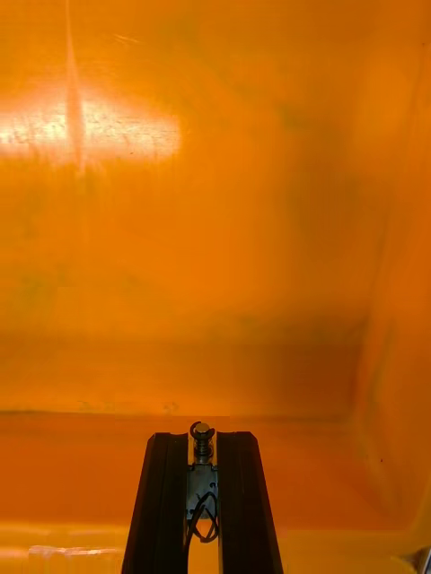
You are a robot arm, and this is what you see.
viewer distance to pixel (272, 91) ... 15.4 centimetres
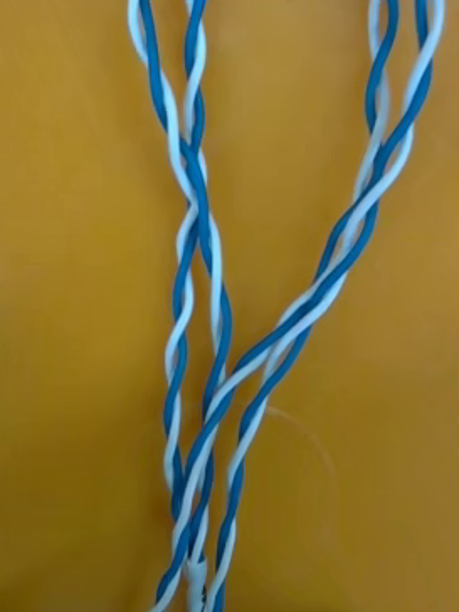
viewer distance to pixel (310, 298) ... 8.3 centimetres
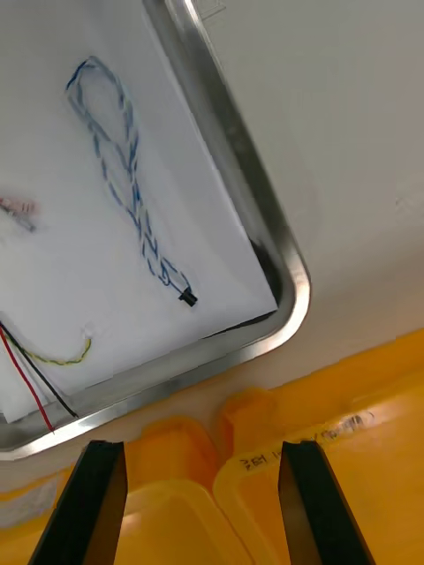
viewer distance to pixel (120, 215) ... 21.4 centimetres
